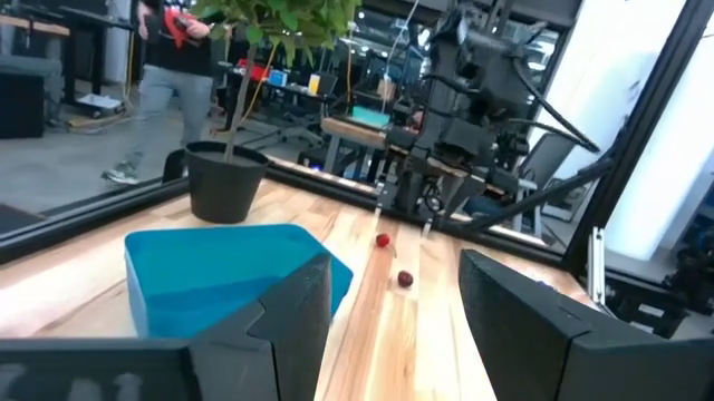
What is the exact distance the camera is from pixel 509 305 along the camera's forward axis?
76mm

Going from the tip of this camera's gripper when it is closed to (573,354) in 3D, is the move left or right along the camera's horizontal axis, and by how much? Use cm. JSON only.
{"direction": "right", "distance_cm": 2.4}

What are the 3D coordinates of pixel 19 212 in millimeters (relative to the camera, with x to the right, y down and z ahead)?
(-1761, 41, 1845)

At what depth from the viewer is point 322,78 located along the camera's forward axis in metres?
4.15

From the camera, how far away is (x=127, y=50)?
3.93 m

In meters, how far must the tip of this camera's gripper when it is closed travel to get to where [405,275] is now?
0.42

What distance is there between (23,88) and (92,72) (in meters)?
1.17

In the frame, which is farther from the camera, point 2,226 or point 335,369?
point 2,226

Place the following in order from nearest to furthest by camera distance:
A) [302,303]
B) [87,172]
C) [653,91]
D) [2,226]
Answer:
[302,303]
[653,91]
[2,226]
[87,172]

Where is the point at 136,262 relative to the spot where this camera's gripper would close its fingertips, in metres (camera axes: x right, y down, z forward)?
(-0.217, 0.035, 0.221)

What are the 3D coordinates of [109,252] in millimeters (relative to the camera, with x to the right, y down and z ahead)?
(-284, 54, 405)

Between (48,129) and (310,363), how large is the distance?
4055 mm

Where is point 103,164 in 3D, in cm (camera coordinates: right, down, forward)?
(-194.9, -30.3, 270.7)

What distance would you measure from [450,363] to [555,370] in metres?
0.36

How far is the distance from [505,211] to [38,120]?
11.663 ft

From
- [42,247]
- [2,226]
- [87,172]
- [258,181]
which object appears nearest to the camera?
[42,247]

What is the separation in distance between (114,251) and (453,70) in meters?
0.62

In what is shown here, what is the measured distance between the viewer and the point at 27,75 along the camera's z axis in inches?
103.43

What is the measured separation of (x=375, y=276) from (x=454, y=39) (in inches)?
18.91

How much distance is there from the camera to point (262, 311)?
0.07 metres

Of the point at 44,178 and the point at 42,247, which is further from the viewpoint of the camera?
the point at 44,178

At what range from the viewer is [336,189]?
82.8cm

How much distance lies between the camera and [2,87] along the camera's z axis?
2.50 m

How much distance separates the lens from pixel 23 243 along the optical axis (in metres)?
0.36

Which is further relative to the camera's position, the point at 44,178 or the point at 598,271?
the point at 44,178

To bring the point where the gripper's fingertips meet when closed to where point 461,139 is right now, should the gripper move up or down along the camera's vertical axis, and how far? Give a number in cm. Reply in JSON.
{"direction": "up", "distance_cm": 10.2}

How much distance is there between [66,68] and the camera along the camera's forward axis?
3.35 m
